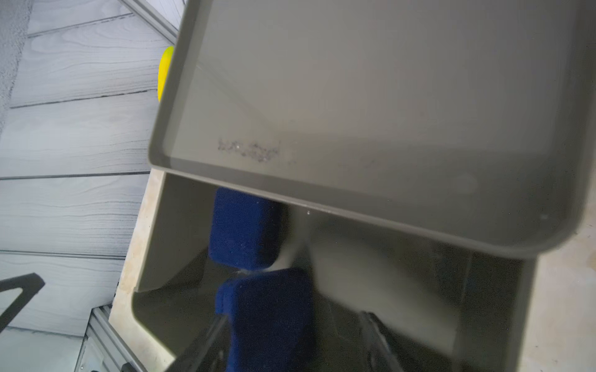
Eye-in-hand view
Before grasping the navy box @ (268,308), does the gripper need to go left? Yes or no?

yes

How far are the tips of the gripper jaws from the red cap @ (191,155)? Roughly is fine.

I don't see a red cap.

